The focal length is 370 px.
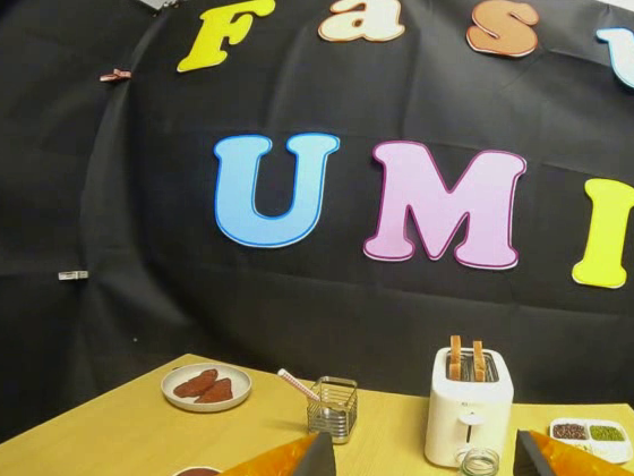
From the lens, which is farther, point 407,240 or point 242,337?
point 242,337

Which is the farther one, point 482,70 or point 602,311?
point 482,70

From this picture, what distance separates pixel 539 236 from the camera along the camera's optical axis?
28.22 inches

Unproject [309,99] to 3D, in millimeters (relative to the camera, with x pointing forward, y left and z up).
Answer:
(895, 41, 404)

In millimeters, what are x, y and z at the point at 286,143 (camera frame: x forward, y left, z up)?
(891, 84, 265)

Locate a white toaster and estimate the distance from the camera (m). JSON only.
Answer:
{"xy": [469, 408], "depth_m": 0.409}

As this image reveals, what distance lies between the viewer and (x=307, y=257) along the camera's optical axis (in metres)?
0.851

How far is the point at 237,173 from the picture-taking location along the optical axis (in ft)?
3.013

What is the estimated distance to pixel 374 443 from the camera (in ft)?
1.678

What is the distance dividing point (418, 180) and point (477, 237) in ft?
0.641

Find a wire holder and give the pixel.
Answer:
[333,408]

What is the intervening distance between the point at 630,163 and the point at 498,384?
75.9 centimetres

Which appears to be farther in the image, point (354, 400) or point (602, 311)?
point (602, 311)

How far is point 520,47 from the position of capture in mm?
800

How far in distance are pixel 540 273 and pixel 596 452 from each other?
1.527 feet

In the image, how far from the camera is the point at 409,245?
78.6 cm

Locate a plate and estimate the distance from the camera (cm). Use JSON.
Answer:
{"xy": [206, 387], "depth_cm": 69.3}

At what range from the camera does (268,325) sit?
2.893 ft

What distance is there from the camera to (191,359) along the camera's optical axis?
0.884 meters

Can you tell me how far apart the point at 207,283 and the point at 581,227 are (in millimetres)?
931

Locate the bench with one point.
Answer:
(82, 455)
